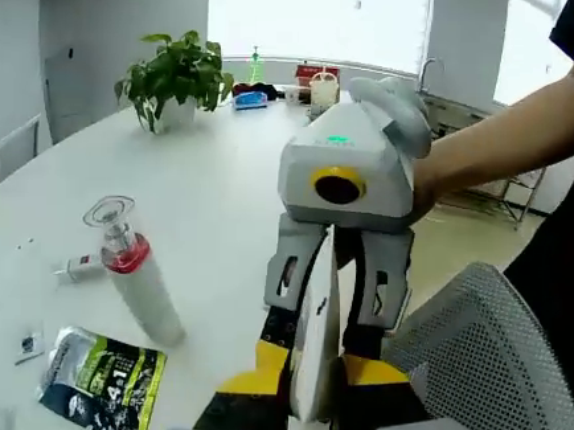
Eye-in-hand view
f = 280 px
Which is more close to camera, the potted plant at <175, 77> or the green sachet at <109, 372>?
The green sachet sits closer.
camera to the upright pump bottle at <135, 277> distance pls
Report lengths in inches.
Maybe 7.8 in.
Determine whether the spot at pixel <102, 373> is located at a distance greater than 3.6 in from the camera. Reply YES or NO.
YES
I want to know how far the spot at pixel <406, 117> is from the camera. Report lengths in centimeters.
Looks like 13.0 cm.
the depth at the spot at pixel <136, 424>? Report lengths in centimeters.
Roughly 18.0 cm from the viewpoint.
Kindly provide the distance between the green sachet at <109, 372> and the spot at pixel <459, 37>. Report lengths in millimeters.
About 2531 mm, straight-line.
